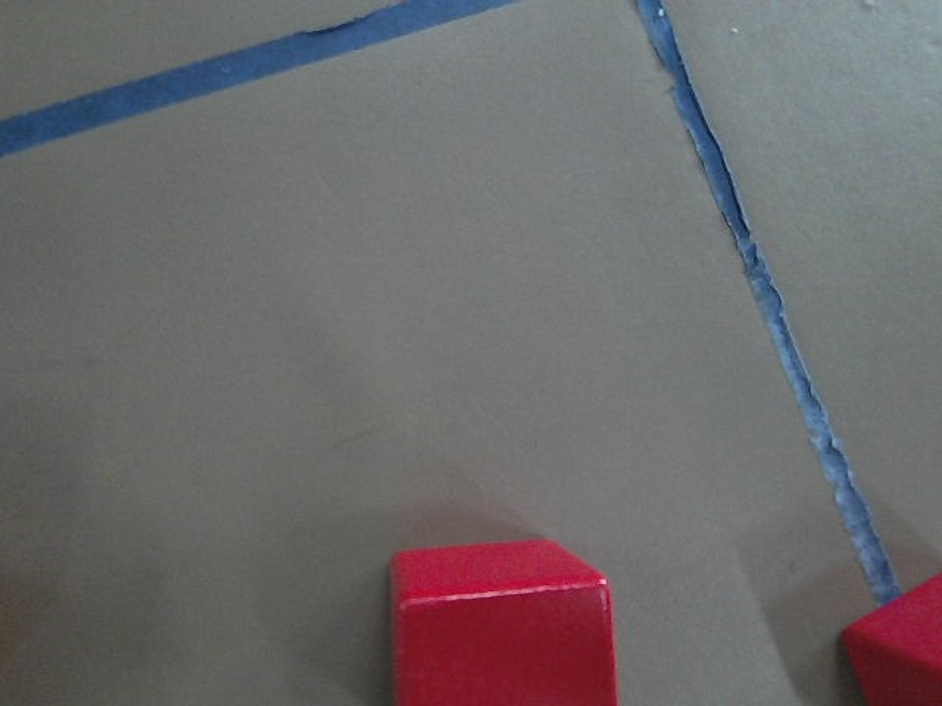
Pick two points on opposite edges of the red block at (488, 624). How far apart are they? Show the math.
Actual size ≈ 4.9 cm
Edges: (393, 626), (611, 622)
Size in pixels = √((611 − 393)² + (626 − 622)²) = 218 px
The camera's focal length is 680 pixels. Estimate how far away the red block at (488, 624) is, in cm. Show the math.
Distance = focal length × actual size / size in pixels = 680 × 4.9 / 218 = 15.3 cm
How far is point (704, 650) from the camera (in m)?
0.212
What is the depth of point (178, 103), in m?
0.201
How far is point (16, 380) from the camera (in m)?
0.188
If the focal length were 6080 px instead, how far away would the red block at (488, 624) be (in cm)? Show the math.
Distance = focal length × actual size / size in pixels = 6080 × 4.9 / 218 = 136.7 cm
